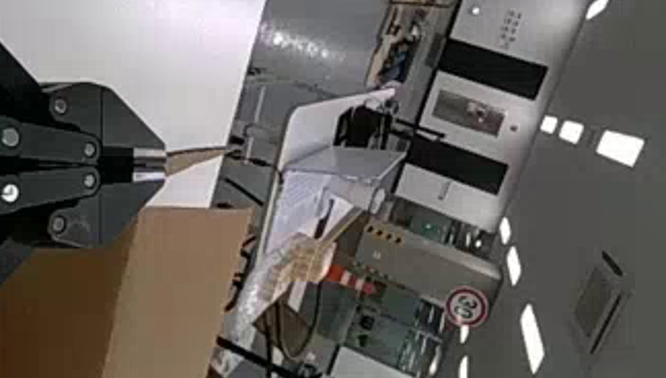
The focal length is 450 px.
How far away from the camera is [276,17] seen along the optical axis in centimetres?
240.7

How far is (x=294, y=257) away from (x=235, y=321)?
23.7 cm

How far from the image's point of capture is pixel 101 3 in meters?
0.31

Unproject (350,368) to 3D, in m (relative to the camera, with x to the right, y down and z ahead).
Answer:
(0.427, 4.297, 10.852)

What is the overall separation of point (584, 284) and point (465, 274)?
3788 mm

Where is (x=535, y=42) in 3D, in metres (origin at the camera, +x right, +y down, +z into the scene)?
(4.309, -3.131, 9.161)

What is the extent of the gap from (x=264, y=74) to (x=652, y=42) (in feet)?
16.04

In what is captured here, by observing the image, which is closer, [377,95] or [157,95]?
[157,95]

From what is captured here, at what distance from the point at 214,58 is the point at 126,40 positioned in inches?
4.68

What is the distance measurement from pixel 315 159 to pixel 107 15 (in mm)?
843

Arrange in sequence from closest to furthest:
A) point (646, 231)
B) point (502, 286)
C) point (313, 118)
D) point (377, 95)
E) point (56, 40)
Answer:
point (56, 40) < point (313, 118) < point (377, 95) < point (646, 231) < point (502, 286)

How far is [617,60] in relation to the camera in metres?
5.88

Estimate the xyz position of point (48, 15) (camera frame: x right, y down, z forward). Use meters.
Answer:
(-0.183, -0.112, 0.282)

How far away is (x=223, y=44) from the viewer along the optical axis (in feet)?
1.50

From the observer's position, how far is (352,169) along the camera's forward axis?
3.558 feet

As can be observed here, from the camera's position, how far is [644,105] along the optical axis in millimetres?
4455

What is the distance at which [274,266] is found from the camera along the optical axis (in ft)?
4.05

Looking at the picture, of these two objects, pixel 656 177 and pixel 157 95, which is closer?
pixel 157 95

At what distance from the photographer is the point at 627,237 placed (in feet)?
12.41

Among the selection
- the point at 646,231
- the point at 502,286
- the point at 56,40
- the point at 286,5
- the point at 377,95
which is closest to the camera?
the point at 56,40

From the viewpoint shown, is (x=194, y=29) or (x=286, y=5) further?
(x=286, y=5)

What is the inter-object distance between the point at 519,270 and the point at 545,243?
1023 millimetres

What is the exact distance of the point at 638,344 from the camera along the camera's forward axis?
3056 millimetres
